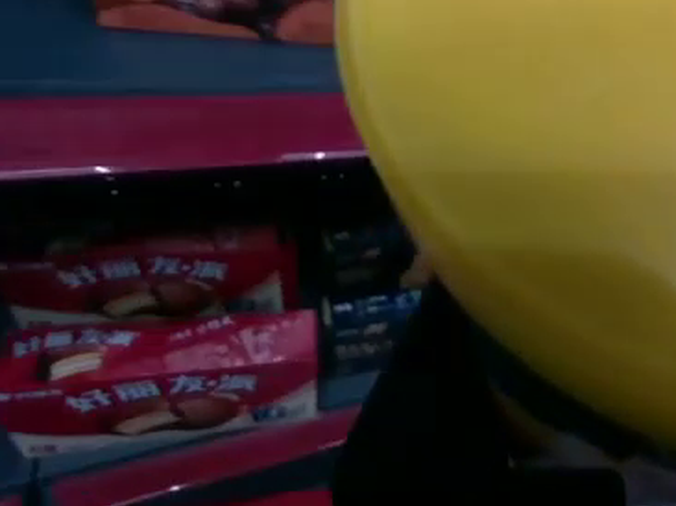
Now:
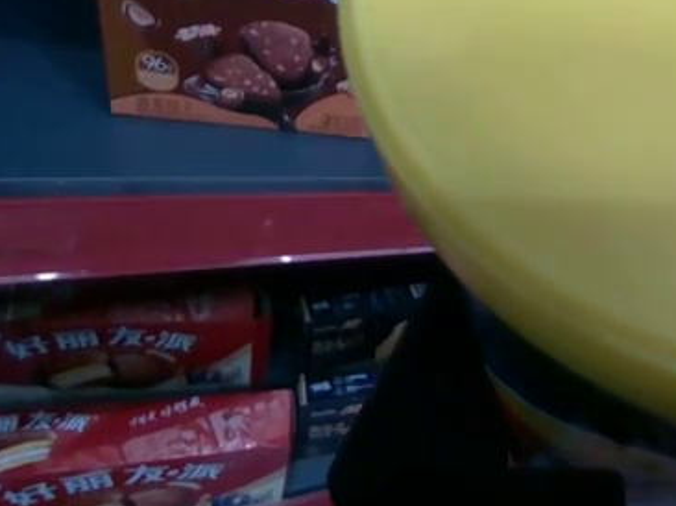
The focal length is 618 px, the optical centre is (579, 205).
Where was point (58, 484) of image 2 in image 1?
[111, 391]
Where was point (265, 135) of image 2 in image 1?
[248, 45]
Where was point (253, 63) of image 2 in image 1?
out of view
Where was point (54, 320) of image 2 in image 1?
[98, 250]
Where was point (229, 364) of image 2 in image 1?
[262, 293]
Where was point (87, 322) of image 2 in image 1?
[127, 251]
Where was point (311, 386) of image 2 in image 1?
[334, 308]
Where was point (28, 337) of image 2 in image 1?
[76, 266]
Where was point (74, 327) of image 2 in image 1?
[116, 256]
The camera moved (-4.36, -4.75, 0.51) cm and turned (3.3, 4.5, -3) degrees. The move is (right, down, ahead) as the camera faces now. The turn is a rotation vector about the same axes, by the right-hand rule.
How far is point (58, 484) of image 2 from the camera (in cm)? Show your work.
Same point in image 1: (111, 391)
Lens distortion: small
Corrected for the turn = (111, 391) rotated by (-3.3, -4.5, 3) degrees = (8, 416)
Shift in y = 416 − 484 = -68 px
Pixels from centre = 416 − 205 = 211 px
Depth = (focal length × move down − pixels from centre × move ahead) / shift = (618 × (-4.75) − 211 × 0.51) / (-68) = (-2935.5 − 107.61) / (-68) = -3043.11 / (-68) = 44.8 cm
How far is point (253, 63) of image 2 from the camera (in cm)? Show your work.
Same point in image 1: out of view, so can't triangulate
Estimated depth ≈ 33.0 cm
